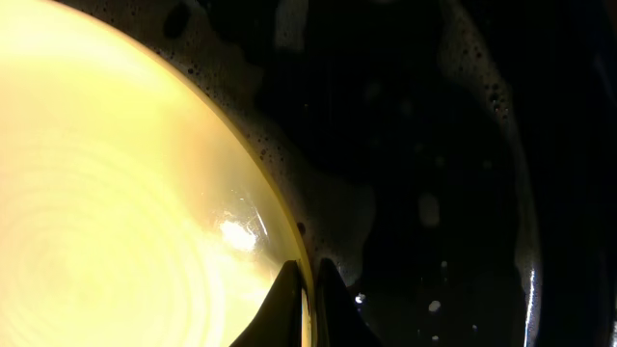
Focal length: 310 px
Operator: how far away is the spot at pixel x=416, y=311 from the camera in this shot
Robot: 3.9 inches
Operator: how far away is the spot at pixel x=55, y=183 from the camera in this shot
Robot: 4.4 inches
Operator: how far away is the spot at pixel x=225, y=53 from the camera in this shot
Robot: 3.6 inches
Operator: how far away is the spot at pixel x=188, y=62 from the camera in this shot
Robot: 3.8 inches
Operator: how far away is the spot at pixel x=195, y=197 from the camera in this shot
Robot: 4.1 inches
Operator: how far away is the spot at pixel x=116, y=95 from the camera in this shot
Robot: 4.0 inches
